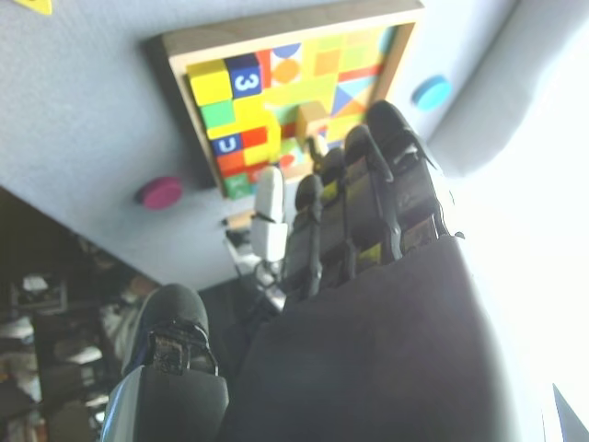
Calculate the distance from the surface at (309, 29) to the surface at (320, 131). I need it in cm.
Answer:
Approximately 10.4 centimeters
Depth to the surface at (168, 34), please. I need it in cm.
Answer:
Approximately 20.4 centimeters
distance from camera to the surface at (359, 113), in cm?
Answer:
Approximately 35.2 centimeters
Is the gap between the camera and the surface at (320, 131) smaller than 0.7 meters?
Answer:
Yes
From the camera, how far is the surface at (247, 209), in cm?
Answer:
Approximately 47.1 centimeters
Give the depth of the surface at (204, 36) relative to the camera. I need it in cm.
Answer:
Approximately 20.6 centimeters
